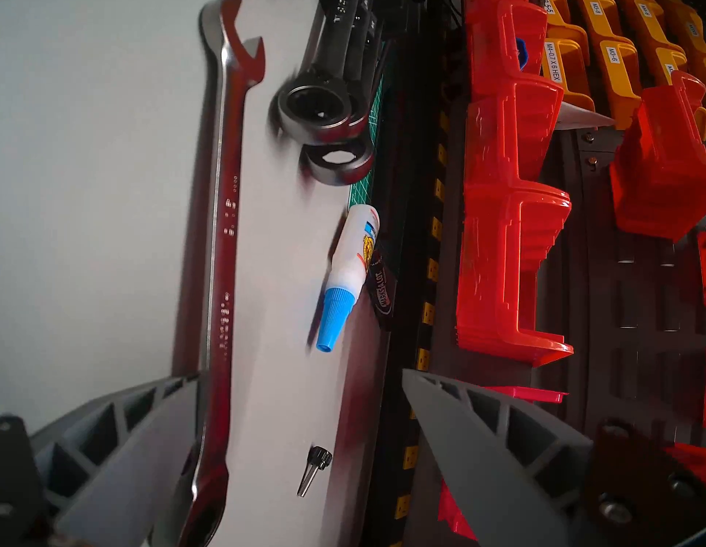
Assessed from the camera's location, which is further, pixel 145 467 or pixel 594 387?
pixel 594 387

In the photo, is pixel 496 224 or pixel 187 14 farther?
pixel 496 224

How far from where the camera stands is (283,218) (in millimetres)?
163

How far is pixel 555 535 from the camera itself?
57 mm

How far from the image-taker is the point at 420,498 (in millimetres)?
450

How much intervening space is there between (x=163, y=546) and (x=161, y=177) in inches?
4.20

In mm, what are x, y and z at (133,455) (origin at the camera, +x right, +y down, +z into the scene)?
(-43, 37, 62)

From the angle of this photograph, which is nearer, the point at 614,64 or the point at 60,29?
the point at 60,29

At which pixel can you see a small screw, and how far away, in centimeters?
(313,470), 21.6 centimeters

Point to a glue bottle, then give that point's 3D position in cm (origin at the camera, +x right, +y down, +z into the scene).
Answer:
[346, 268], at (-0.3, -0.3, 22.0)

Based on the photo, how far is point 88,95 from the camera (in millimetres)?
67

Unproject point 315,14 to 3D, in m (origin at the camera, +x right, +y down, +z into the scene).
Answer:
(-0.018, -0.143, 0.182)

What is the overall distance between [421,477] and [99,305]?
1.609 ft

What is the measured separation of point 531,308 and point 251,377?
12.00 inches

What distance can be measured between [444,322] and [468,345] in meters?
0.19

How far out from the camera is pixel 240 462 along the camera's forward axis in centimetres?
13.9

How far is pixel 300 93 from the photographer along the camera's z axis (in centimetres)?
14.9

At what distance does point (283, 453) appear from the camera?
0.592 feet

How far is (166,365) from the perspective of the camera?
0.10 metres
